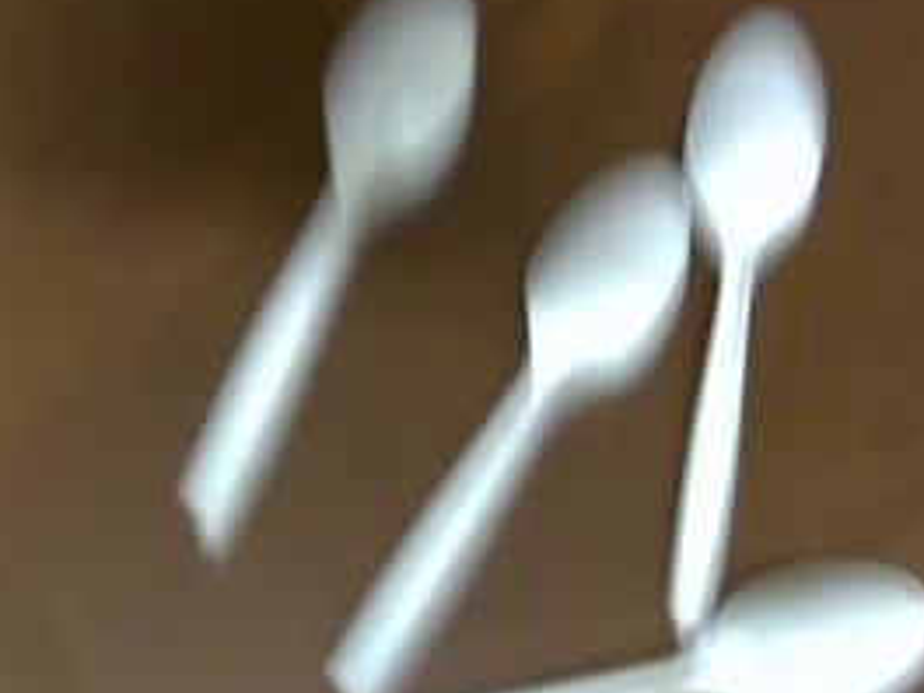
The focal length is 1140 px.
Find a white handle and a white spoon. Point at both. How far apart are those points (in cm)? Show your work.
White handle: pixel (243, 435), depth: about 32.1 cm
White spoon: pixel (820, 649), depth: about 30.0 cm
Difference in the image plane: about 16.4 cm
Depth difference = 32.1 - 30.0 = 2.1 cm
Total distance = sqrt(difference in the image plane^2 + depth difference^2) = sqrt(16.4^2 + 2.1^2) = 16.5 cm
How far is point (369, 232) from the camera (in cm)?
32.3
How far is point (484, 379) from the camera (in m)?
0.32
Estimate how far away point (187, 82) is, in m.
0.33
